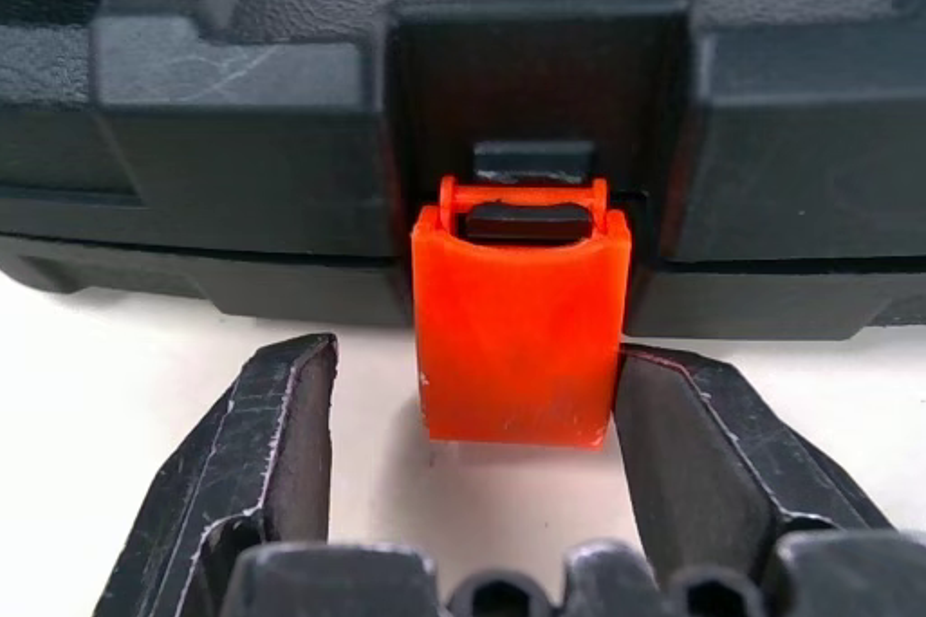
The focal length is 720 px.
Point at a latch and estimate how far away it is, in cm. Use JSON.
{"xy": [515, 329], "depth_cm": 9.9}
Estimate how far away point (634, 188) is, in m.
0.09
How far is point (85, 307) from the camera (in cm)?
14.3
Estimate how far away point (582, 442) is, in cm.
11.1
